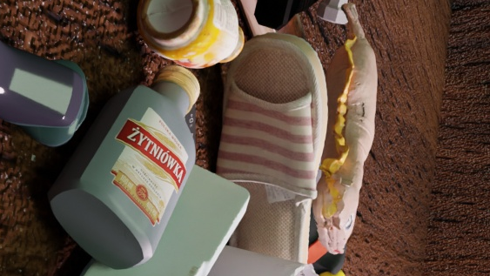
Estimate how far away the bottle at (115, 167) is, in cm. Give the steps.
Edge pixels: (181, 66), (89, 254)
Physical size ≈ 13.8 cm
Size in the image = √((181 − 89)² + (254 − 66)²) = 209 px
Focal length ≈ 800 px
Depth = focal length × physical size / size in the image = 800 × 13.8 / 209 = 52.8 cm
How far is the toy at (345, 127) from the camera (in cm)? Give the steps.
Edge pixels: (354, 6), (330, 253)
Physical size ≈ 26.1 cm
Size in the image = √((354 − 330)² + (253 − 6)²) = 248 px
Depth = focal length × physical size / size in the image = 800 × 26.1 / 248 = 84.2 cm
